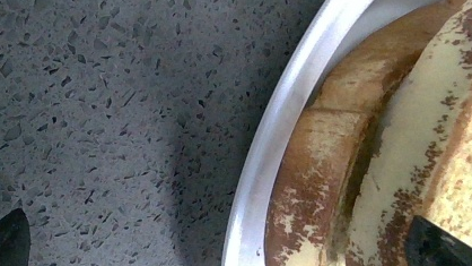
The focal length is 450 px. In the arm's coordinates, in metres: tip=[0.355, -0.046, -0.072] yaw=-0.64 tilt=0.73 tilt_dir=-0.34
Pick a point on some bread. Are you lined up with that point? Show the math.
Bread: at (453, 162)
Going straight down, the gripper lands at: (139, 186)
Offset right in the image ≈ 0.046 m
Offset up in the image ≈ 0.015 m
Image right, in the arm's axes = (cos(yaw), sin(yaw)) = (cos(-0.64), sin(-0.64)) = (0.802, -0.597)
Image up, in the arm's axes = (-sin(yaw), cos(yaw)) = (0.597, 0.802)
Move = offset right · image right + offset up · image up = 0.046 · (0.802, -0.597) + 0.015 · (0.597, 0.802) = (0.046, -0.015) m
Target = tip + move = (0.355, -0.046) + (0.046, -0.015) = (0.401, -0.061) m
Distance to move = √(0.046² + (-0.015)²) = 0.048 m
Lined up (within 0.02 m)? 0.048 ≥ 0.02, so no
